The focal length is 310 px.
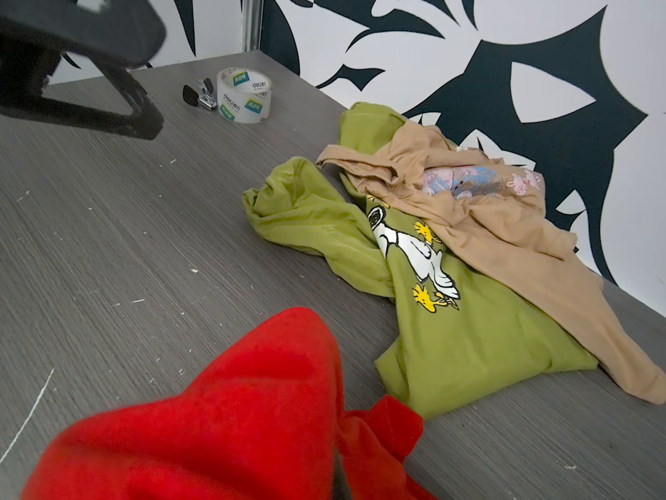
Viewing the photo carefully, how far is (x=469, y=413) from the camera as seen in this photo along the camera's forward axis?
0.971ft

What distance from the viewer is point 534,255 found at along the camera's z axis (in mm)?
390

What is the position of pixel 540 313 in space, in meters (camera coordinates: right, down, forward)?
(0.215, 0.063, 0.342)

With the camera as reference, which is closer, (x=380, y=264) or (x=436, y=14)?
(x=380, y=264)

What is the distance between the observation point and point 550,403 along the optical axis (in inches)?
12.96

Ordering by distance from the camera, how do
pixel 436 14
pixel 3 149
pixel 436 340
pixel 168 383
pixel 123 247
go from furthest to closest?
pixel 436 14 > pixel 3 149 > pixel 123 247 > pixel 436 340 > pixel 168 383

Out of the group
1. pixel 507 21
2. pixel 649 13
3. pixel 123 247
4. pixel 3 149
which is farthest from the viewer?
pixel 507 21

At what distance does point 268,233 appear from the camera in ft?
1.071

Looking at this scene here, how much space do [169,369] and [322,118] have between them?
0.482 meters

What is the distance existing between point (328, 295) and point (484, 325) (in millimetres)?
152

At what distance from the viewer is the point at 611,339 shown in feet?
1.186

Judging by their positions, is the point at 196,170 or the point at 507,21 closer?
the point at 196,170

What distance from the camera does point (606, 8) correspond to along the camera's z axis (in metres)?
0.411

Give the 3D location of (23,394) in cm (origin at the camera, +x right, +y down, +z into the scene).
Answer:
(-22.8, 10.0, 20.3)

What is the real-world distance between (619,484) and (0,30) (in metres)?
0.478

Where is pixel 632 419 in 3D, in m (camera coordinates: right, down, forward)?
(0.307, 0.164, 0.347)

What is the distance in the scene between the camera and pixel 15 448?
7.27 inches

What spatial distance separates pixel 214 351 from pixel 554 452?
1.052 feet

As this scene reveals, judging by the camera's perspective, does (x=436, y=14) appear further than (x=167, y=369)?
Yes

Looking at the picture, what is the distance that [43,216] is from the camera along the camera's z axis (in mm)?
293

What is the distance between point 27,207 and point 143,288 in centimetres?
16.1

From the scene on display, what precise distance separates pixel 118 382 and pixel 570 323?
1.446 feet

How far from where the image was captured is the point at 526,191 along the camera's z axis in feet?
1.462
